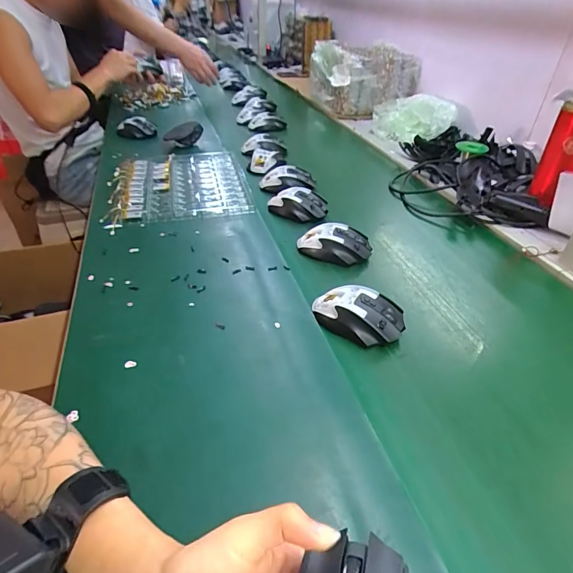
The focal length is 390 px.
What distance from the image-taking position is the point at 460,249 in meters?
0.71

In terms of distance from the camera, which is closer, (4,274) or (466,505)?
(466,505)

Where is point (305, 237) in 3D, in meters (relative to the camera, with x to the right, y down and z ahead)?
(0.031, -0.081, 0.639)

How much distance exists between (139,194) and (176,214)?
0.10 m

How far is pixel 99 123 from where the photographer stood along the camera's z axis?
4.435ft

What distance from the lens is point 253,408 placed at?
1.272 ft

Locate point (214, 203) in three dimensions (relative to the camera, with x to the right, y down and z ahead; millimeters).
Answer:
(-139, -159, 749)

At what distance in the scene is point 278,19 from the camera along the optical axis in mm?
2000

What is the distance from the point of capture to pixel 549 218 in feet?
2.25

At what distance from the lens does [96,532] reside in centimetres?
23.5

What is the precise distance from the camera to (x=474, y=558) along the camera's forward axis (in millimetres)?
302

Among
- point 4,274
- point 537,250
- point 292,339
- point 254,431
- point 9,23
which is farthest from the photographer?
point 4,274

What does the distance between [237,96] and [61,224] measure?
0.73m

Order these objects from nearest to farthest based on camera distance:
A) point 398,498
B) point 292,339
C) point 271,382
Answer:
point 398,498, point 271,382, point 292,339

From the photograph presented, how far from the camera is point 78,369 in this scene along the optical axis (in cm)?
41.9

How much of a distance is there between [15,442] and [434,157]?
903mm

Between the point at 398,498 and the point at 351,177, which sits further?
the point at 351,177

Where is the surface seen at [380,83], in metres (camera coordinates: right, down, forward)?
(0.289, -0.627, 1.198)

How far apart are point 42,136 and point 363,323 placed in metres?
1.13

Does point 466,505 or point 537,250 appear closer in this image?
point 466,505

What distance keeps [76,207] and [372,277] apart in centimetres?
110.9

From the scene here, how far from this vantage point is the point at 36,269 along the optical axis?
1.27 meters

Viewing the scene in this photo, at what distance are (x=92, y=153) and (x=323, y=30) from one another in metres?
1.07
